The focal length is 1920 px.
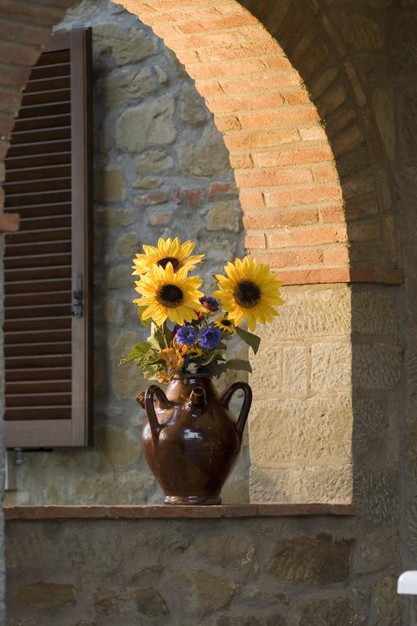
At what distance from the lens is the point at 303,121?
5885mm

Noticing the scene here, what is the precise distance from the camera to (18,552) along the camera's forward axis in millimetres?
4911

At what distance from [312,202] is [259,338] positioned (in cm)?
71

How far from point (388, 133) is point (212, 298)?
1.09 m

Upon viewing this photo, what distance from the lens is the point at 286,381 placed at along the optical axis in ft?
19.9

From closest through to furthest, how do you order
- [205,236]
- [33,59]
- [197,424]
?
[33,59] → [197,424] → [205,236]

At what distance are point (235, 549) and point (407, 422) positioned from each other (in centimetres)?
105

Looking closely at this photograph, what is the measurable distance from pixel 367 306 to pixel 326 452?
1.56ft

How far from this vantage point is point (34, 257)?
7195 mm

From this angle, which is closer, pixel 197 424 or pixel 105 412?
pixel 197 424

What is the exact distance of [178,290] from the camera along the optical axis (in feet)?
17.1

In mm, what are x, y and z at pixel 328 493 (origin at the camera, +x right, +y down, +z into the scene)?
(368, 554, 5900)

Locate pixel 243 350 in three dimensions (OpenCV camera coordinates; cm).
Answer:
(12, 13, 674)

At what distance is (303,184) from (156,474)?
46.8 inches

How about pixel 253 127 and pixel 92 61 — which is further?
pixel 92 61

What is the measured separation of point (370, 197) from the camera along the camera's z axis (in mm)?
5988

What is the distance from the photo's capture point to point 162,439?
5.18 metres

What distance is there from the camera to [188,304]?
522cm

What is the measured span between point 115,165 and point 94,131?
0.56 feet

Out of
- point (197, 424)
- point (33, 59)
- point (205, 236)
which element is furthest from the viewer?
point (205, 236)

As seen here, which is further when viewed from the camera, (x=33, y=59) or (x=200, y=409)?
(x=200, y=409)

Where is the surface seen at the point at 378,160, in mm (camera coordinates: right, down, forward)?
(533, -480, 6038)

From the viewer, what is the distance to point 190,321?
5.28 meters
